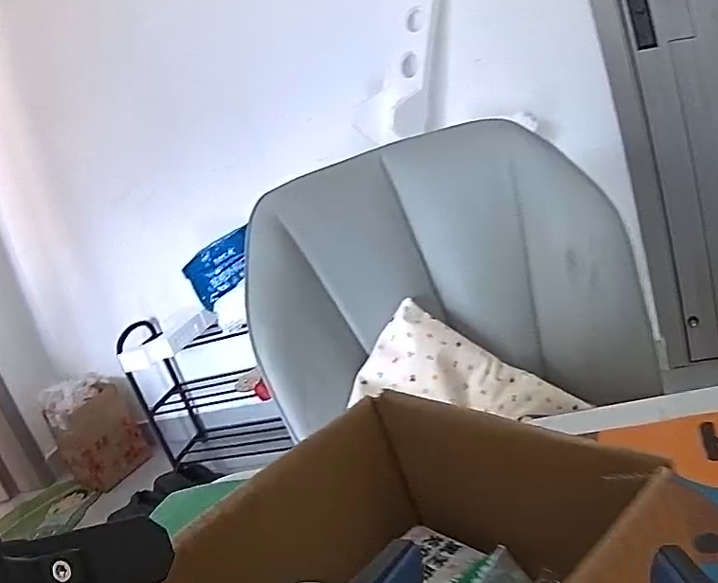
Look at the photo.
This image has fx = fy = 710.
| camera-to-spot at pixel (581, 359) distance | 33.7in |
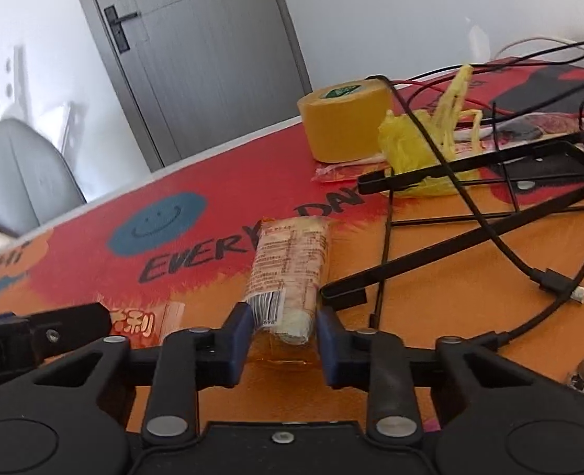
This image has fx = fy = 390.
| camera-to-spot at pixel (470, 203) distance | 7.2in |
